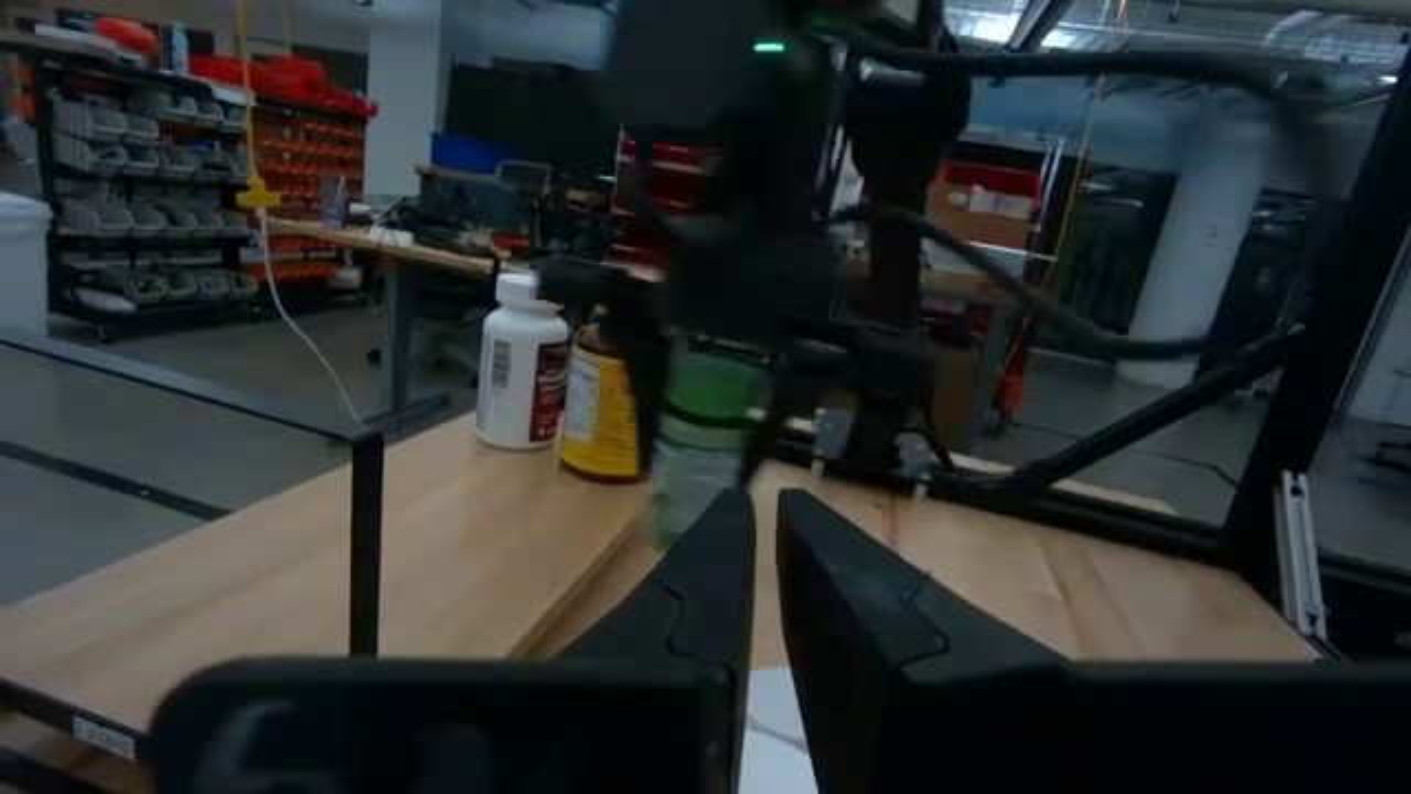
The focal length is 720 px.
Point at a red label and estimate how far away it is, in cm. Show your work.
Location: (552, 371)
Edge pixels: (544, 439), (554, 344)
Span in pixels = √((554 - 544)² + (439 - 344)²) = 96 px
Actual span ≈ 7.6 cm
Depth = focal length × actual span / span in pixels = 720 × 7.6 / 96 = 57.0 cm
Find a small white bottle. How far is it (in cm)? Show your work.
Location: (525, 331)
Edge pixels: (516, 449), (532, 276)
Span in pixels = √((532 - 516)² + (449 - 276)²) = 174 px
Actual span ≈ 13.3 cm
Depth = focal length × actual span / span in pixels = 720 × 13.3 / 174 = 55.0 cm
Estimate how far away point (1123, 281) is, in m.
4.46
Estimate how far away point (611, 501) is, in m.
0.50
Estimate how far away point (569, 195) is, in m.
3.53
